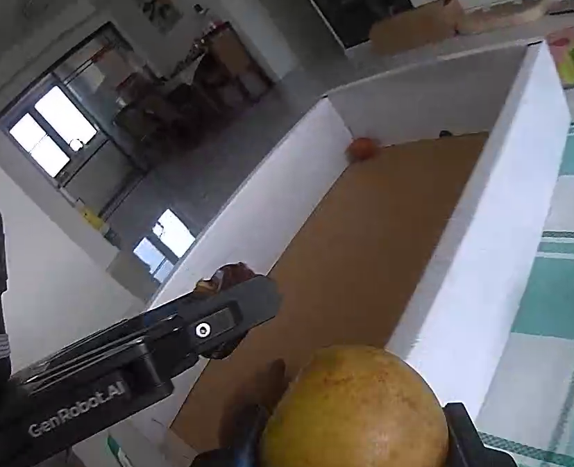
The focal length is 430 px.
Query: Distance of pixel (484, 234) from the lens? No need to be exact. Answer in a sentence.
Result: I'd say 0.2 meters.
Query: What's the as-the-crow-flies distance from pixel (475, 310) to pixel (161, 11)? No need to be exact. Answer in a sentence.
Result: I get 5.1 meters.
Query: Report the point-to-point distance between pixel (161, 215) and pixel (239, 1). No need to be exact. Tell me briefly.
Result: ~2.4 meters
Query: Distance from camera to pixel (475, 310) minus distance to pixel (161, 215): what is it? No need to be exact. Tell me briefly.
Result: Around -3.2 meters, I think.
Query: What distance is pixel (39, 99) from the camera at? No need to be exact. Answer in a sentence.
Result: The camera is 4.2 meters from pixel (39, 99).
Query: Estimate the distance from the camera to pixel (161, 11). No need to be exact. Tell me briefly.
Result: Maybe 4.3 meters.
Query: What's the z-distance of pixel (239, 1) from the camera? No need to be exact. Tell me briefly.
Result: 4.0 meters.
